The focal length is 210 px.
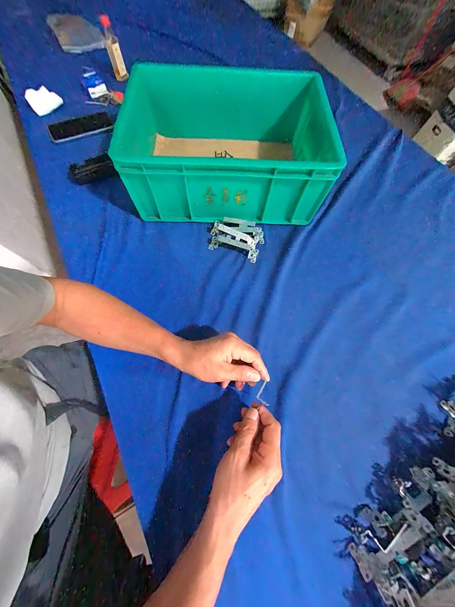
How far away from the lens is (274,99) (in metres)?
0.497

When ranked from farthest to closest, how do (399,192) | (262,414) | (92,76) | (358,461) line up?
(92,76) > (399,192) > (358,461) > (262,414)

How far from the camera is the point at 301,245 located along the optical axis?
1.512 ft

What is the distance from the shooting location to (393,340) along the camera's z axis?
0.382 meters

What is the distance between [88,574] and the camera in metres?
0.298

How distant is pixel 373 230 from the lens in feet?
1.552

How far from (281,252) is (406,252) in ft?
0.910

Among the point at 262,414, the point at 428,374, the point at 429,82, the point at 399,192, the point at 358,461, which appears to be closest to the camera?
the point at 262,414

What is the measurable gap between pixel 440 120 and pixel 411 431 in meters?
1.957

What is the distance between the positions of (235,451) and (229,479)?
28 millimetres

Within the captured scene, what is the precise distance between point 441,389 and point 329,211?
1.352ft

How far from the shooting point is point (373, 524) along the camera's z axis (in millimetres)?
280

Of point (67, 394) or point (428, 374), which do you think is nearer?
point (67, 394)

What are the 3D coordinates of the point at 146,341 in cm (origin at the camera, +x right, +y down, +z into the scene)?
(-12.4, 5.8, 31.4)

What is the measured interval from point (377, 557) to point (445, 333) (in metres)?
0.373

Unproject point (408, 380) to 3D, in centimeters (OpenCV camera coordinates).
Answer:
(32.0, 13.7, 36.3)

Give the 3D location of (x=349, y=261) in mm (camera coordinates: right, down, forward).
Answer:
(265, -92, 447)

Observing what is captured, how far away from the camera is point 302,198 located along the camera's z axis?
16.20 inches

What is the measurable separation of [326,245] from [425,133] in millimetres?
1737

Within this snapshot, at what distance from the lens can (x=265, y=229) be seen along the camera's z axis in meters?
0.473

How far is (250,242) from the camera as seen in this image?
0.443 meters

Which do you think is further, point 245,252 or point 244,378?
point 245,252

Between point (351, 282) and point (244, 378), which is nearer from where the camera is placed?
point (244, 378)
